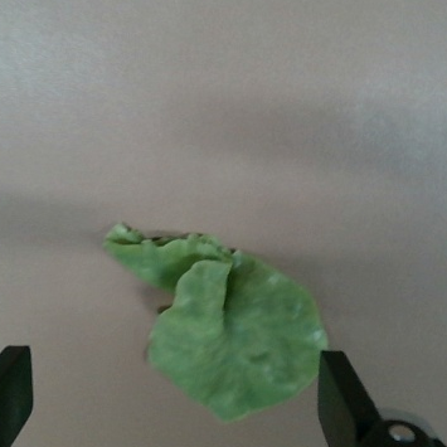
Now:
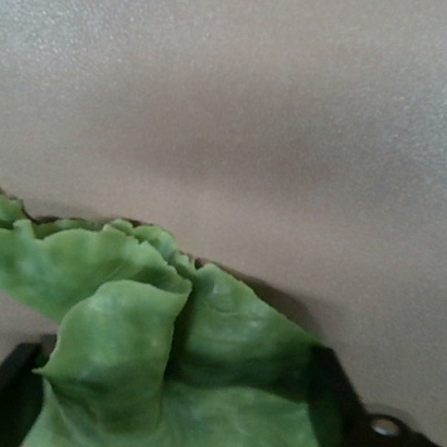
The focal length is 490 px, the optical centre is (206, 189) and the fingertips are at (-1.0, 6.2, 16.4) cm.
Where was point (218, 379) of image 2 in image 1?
[248, 309]
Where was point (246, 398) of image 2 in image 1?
[264, 317]
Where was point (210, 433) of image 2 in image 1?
[247, 339]
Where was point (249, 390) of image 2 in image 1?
[265, 313]
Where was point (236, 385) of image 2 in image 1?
[258, 312]
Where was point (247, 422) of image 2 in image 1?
[266, 332]
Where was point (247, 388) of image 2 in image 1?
[264, 312]
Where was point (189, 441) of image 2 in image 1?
[237, 343]
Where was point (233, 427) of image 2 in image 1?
[259, 336]
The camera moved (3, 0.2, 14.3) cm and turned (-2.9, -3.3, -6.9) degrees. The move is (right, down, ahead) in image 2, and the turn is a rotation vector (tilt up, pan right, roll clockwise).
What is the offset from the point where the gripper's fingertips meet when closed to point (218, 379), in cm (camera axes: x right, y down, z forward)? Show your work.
Same point in image 1: (248, 309)
Lens distortion: small
With the camera's turn undone = (248, 309) rotated by (2.9, 3.3, 6.9) degrees = (263, 289)
Disparity in y = 289 − 379 = -90 px
Pixels from centre = 289 − 189 = 100 px
Depth = (focal length × move down − pixels from centre × move ahead) ÷ disparity = (490 × 0.2 − 100 × 14.3) ÷ (-90) = (98 − 1430) ÷ (-90) = -1332 ÷ (-90) = 14.8 cm
Right of the camera = (x − centre x) × depth ÷ focal length = (218 − 206) × 14.8 ÷ 490 = 0.4 cm
Down from the camera = (y − centre y) × depth ÷ focal length = (379 − 189) × 14.8 ÷ 490 = 5.7 cm
From the fingertips = (right, down, depth) − fingertips = (0.4, 5.7, 14.8) − (-1.0, 6.2, 16.4) = (1.4, -0.5, -1.6) cm
Would closing now pinch that exact spot? yes
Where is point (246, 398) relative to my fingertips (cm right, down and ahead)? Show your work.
Same point in image 1: (264, 317)
Lens distortion: small
With the camera's turn undone = (264, 317) rotated by (2.9, 3.3, 6.9) degrees = (278, 299)
Disparity in y = 299 − 398 = -99 px
Pixels from centre = 299 − 189 = 110 px
Depth = (focal length × move down − pixels from centre × move ahead) ÷ disparity = (490 × 0.2 − 110 × 14.3) ÷ (-99) = (98 − 1573) ÷ (-99) = -1475 ÷ (-99) = 14.9 cm
Right of the camera = (x − centre x) × depth ÷ focal length = (246 − 206) × 14.9 ÷ 490 = 1.2 cm
Down from the camera = (y − centre y) × depth ÷ focal length = (398 − 189) × 14.9 ÷ 490 = 6.4 cm
From the fingertips = (right, down, depth) − fingertips = (1.2, 6.4, 14.9) − (-1.0, 6.2, 16.4) = (2.2, 0.2, -1.5) cm
Would closing now pinch that exact spot? maybe
